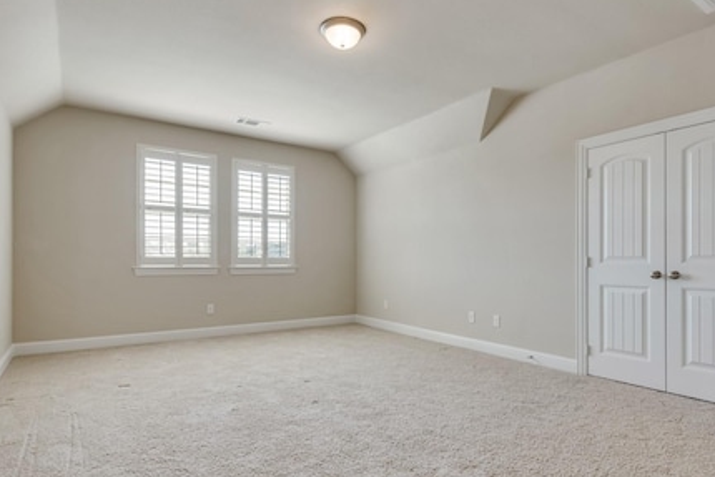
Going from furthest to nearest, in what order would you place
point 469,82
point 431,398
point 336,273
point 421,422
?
point 336,273 > point 469,82 > point 431,398 > point 421,422

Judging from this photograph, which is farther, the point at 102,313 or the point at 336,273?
the point at 336,273

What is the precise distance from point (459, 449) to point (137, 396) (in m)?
2.40

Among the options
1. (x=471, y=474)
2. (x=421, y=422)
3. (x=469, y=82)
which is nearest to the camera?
(x=471, y=474)

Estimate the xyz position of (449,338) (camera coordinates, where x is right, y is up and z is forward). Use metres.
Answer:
(1.11, -1.19, 5.20)

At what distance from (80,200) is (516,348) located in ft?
16.1

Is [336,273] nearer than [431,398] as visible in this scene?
No

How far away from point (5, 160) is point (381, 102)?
357 cm

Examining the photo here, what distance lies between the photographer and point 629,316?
349 centimetres

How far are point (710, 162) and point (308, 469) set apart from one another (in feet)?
10.9

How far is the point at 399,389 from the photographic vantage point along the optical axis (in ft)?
11.3

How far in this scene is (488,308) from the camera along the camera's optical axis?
4711 mm

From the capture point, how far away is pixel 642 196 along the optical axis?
3.45 meters

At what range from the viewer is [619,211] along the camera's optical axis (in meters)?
3.59

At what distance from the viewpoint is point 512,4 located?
2838mm

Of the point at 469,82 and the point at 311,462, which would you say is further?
the point at 469,82

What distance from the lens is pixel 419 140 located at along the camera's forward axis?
17.8ft

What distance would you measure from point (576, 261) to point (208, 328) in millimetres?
4398

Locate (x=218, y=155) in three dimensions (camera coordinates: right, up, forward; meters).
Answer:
(-1.78, 1.07, 5.97)

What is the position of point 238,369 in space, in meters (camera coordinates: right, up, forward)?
(-1.07, -1.20, 4.11)

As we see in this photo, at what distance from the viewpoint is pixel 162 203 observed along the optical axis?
18.3 feet

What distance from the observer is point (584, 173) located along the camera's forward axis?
3818mm

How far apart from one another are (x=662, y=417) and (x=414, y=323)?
3293mm
